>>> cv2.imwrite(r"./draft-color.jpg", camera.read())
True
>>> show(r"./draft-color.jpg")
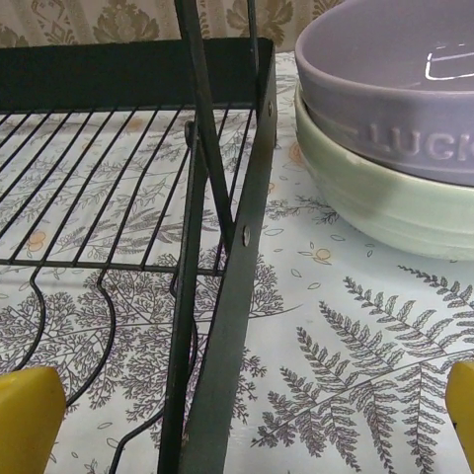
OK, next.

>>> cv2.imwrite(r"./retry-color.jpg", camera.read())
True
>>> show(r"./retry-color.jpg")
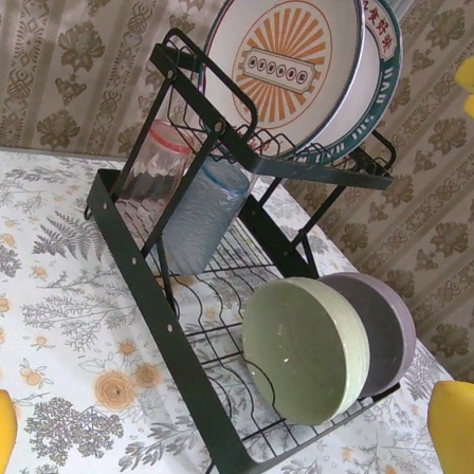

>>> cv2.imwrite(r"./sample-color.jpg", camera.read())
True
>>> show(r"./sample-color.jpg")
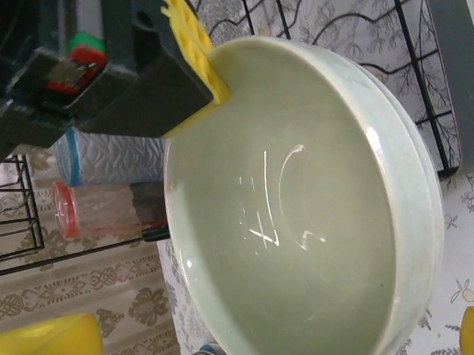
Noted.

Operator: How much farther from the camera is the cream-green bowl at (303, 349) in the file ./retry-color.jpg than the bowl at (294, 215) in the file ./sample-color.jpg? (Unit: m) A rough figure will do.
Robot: 0.26 m
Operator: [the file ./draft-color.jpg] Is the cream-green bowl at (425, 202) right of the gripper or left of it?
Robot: Right
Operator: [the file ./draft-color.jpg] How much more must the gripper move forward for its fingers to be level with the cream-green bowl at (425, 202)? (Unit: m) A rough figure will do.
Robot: 0.06 m
